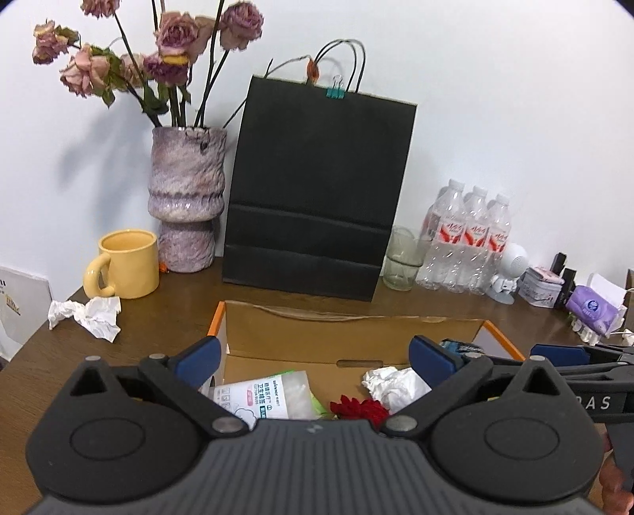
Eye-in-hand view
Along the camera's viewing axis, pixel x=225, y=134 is 437 mm out.
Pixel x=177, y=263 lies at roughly 471 mm from the camera.
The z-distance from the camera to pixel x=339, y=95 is 392 mm.
